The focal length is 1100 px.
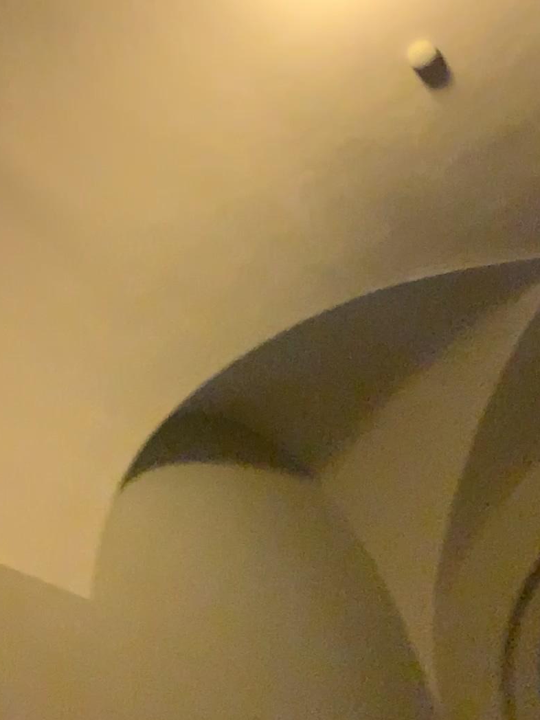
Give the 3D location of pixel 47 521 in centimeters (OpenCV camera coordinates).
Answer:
(-74, 54, 366)

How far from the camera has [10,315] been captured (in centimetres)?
360

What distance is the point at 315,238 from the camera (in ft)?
14.1

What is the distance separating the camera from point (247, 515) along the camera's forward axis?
4.96 meters

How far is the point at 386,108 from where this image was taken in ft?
12.9

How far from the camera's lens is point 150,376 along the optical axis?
4106 mm

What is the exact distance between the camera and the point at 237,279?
421 centimetres

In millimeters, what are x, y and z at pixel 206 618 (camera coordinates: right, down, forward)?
(-248, 1012, 4279)

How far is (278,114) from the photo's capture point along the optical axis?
12.6ft

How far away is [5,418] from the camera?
3.59 metres

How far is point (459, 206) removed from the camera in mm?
4369
